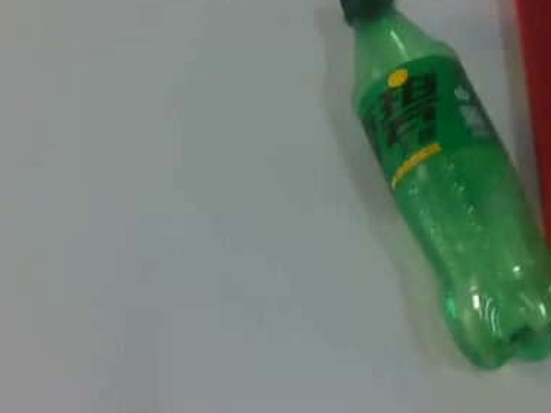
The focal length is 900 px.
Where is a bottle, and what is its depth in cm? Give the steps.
Location: (512, 302)
Endpoints: (394, 197), (500, 141)
Apparent span = √((500 - 394)² + (197 - 141)²) = 120 px
Actual span ≈ 5.8 cm
Depth = focal length · actual span / apparent span = 900 · 5.8 / 120 = 43.5 cm
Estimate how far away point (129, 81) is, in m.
0.535
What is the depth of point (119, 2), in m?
0.570
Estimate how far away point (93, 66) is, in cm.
54.1
